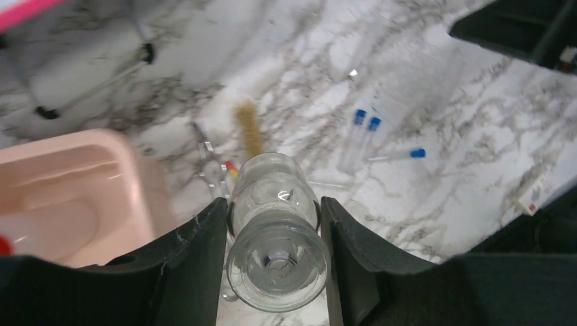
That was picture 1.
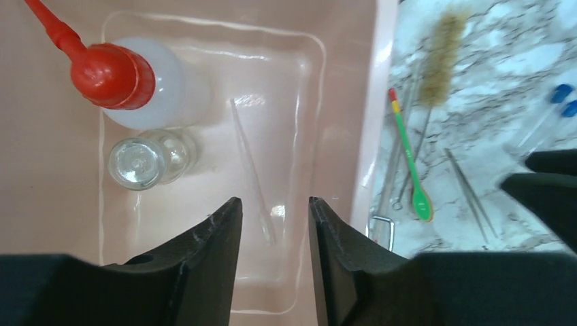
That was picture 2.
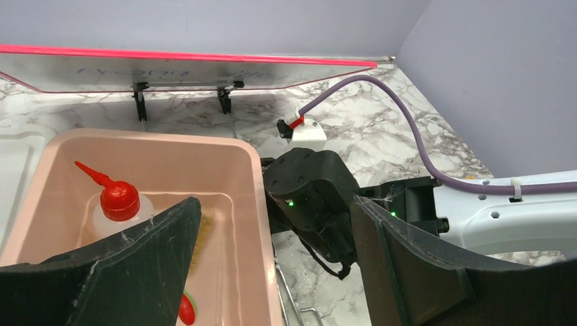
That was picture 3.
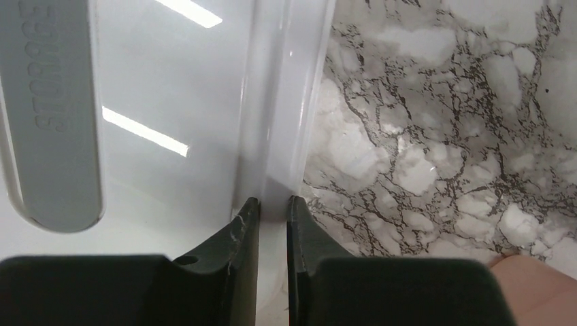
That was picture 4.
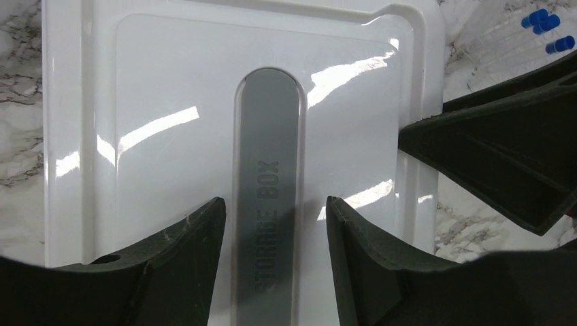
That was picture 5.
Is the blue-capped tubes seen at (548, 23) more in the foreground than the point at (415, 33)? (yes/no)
no

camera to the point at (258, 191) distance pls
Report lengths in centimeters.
15.1 centimetres

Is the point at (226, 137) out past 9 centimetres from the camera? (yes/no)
yes

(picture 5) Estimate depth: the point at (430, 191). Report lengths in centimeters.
17.7 centimetres

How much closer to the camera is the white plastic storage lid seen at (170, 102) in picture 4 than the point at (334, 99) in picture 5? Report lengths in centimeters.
2.4 centimetres

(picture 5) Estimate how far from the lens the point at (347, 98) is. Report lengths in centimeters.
16.0 centimetres

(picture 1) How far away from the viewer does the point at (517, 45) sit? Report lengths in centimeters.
22.1 centimetres

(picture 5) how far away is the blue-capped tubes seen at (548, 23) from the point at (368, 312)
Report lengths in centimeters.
33.7 centimetres

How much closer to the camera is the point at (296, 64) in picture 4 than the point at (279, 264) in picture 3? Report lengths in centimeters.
29.6 centimetres

